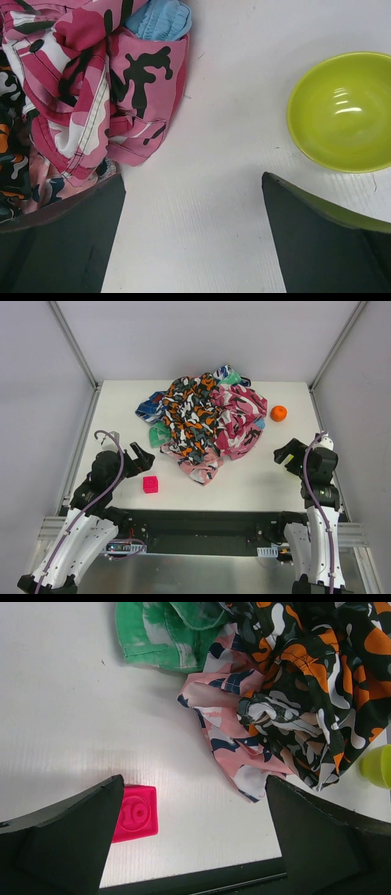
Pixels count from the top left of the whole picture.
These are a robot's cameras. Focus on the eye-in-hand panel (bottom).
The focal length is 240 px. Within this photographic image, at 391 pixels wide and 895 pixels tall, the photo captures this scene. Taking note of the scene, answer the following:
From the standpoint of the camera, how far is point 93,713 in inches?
11.21

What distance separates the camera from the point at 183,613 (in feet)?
0.951

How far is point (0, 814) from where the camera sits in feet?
0.769

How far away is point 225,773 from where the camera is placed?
378 mm

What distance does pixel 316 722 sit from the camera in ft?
0.717

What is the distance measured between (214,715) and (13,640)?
0.750 ft

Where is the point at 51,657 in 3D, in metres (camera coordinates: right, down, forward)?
(-0.163, -0.106, 0.266)

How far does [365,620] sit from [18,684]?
33.9 centimetres

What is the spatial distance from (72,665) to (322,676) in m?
0.265

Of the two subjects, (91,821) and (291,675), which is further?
(291,675)

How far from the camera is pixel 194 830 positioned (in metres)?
0.343

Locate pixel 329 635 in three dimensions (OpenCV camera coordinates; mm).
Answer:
(119, -104, 212)

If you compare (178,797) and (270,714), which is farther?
(178,797)

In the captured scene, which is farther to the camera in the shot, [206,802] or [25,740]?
[206,802]

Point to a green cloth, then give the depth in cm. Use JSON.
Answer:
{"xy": [162, 632], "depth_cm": 30.7}

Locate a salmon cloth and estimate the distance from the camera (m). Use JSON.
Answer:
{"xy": [226, 724], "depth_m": 0.289}

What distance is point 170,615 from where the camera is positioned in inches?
12.28

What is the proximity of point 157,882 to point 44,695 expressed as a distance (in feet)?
0.868

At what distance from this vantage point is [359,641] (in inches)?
8.37
